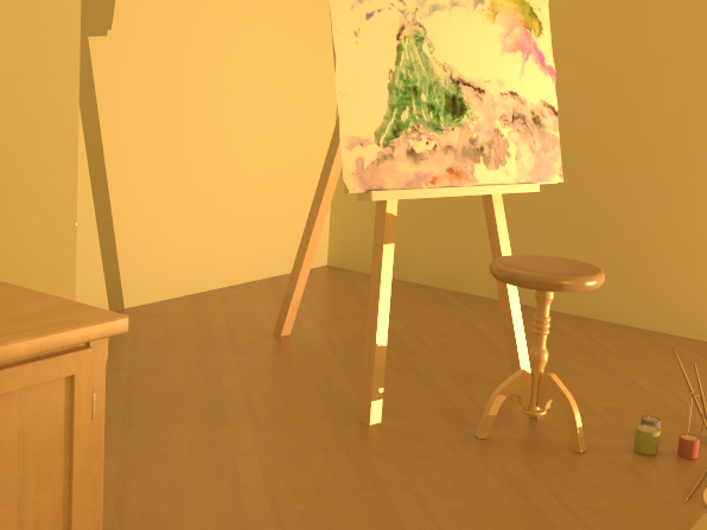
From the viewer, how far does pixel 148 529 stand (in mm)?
2538

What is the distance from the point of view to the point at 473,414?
3521 millimetres

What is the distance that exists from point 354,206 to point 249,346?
5.60ft

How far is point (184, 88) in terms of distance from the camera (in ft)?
15.3

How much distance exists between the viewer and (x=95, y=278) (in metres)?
4.42

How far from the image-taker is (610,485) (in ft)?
9.84

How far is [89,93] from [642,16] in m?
2.42

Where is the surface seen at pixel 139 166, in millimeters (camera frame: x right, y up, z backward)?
(-926, 426, -4524)

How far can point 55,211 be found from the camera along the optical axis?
7.92 ft

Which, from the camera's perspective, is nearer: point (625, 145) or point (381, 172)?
point (381, 172)

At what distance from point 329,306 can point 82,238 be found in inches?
46.7

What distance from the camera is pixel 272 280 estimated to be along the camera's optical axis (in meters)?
5.35

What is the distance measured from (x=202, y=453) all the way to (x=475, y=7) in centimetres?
176

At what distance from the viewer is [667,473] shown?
3.12m

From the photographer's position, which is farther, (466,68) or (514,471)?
(466,68)

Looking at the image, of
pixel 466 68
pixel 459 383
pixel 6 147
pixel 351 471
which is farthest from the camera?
pixel 459 383

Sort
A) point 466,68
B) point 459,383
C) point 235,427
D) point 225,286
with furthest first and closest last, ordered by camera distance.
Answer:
point 225,286 > point 459,383 > point 466,68 > point 235,427

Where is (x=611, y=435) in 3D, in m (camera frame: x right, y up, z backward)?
(0.83, -0.55, -3.41)

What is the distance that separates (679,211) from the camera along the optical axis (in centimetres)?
468

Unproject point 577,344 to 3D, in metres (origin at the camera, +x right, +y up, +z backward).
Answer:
(0.95, -0.34, -4.49)

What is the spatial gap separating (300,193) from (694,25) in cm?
211

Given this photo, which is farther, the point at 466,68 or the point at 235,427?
the point at 466,68

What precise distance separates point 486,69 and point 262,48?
174 cm
